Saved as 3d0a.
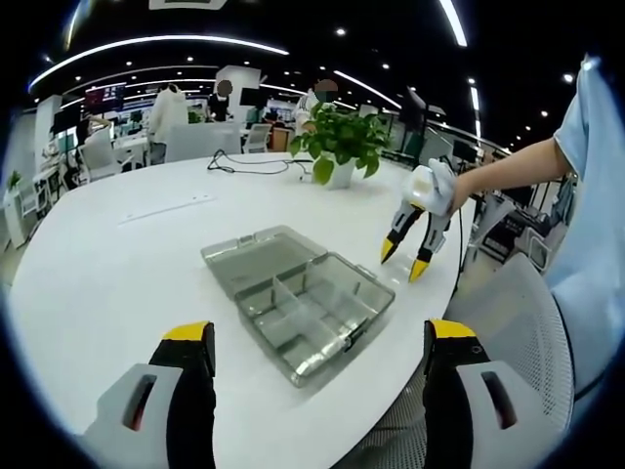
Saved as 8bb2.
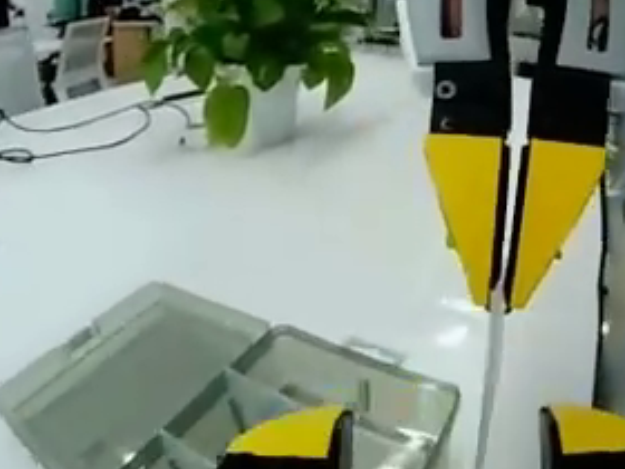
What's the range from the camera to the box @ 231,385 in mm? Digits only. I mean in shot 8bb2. 247
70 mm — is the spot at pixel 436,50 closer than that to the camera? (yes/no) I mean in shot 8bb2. no
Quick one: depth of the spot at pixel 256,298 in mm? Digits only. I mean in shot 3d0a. 229
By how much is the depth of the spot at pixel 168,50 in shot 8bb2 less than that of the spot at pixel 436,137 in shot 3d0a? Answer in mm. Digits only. 3708
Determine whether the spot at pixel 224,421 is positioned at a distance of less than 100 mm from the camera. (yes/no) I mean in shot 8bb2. no
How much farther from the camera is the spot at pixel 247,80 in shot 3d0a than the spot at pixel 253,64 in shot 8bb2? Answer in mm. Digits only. 3486
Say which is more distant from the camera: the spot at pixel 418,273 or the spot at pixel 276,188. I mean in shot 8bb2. spot at pixel 276,188
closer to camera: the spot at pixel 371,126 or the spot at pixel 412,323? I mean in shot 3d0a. spot at pixel 412,323
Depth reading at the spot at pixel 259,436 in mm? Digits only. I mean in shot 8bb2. 94
